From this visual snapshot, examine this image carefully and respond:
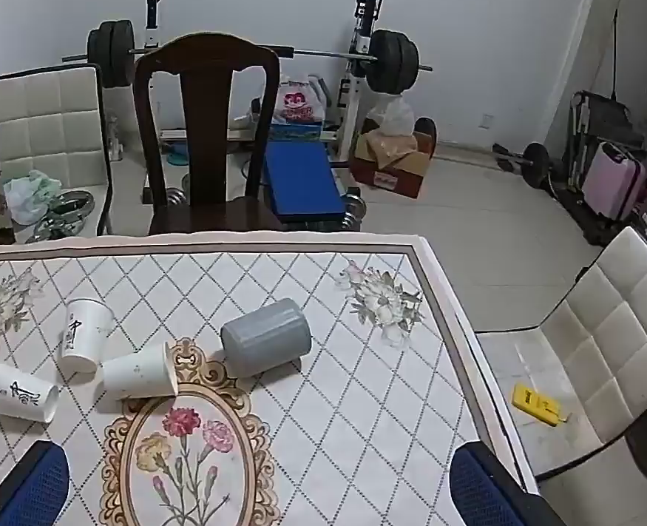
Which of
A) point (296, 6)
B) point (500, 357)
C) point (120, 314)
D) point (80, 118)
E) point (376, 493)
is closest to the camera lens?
point (376, 493)

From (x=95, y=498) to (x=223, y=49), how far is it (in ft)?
3.868

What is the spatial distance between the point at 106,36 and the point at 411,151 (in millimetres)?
1570

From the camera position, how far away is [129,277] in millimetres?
714

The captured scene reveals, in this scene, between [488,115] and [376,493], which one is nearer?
[376,493]

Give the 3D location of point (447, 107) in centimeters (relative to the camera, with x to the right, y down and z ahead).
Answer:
(82.1, -100.9, 275.9)

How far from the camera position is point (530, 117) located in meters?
2.925

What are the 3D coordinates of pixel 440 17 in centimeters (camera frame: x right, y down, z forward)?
(71.9, -143.6, 232.4)

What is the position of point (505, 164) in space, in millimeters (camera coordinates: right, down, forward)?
(1314, -720, 3036)

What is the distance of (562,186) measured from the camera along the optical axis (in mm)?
2837

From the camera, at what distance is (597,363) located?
1.015m

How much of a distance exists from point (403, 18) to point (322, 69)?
56.6 cm

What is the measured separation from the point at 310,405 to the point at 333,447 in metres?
0.070

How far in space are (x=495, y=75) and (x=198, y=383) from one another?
9.239 ft

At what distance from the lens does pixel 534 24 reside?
242.8 cm

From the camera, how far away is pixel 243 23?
2122 mm

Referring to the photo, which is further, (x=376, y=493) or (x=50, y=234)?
(x=50, y=234)

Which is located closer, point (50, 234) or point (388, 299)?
point (388, 299)

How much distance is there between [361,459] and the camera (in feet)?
1.810

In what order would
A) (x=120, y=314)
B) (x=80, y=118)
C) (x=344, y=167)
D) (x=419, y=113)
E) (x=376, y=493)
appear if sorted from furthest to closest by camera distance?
(x=419, y=113)
(x=344, y=167)
(x=80, y=118)
(x=120, y=314)
(x=376, y=493)

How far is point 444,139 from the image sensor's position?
2.924 metres

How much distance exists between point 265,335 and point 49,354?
12.89 inches

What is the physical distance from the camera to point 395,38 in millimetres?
1984
